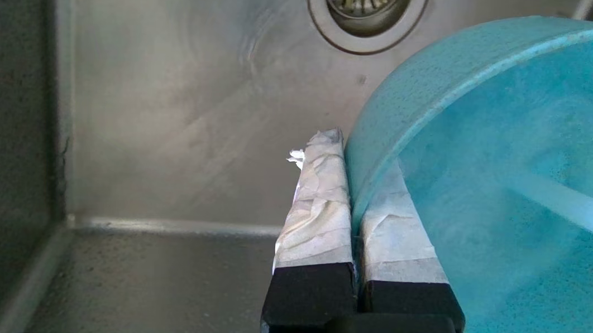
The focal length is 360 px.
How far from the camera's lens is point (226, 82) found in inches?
13.35

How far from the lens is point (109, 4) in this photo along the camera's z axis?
29.5 cm

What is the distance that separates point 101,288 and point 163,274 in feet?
0.163

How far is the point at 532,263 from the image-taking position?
0.562 feet

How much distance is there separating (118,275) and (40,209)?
8.3cm

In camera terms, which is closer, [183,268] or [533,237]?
[533,237]

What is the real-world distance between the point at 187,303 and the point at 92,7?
25.9cm

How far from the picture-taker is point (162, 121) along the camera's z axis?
0.334m

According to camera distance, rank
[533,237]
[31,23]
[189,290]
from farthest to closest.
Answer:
[189,290]
[31,23]
[533,237]

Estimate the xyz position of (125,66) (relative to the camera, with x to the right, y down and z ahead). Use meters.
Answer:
(-0.145, -0.086, 0.312)

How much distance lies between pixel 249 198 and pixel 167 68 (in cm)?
14.9

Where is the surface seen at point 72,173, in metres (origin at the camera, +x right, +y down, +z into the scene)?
(-0.198, 0.006, 0.328)

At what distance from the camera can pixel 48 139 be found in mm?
299

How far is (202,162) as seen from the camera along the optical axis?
1.172ft

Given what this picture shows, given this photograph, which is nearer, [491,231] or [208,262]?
[491,231]

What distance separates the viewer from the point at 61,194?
0.329 meters

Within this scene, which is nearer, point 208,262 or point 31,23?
point 31,23

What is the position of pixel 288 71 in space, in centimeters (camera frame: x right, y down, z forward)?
(-0.7, -9.3, 35.0)

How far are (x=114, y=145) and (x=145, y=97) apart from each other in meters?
0.052

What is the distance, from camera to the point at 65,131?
312 millimetres

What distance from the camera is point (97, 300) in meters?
0.305

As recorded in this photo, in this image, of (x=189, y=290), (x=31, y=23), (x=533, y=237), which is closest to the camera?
(x=533, y=237)

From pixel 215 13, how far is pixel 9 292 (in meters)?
0.272
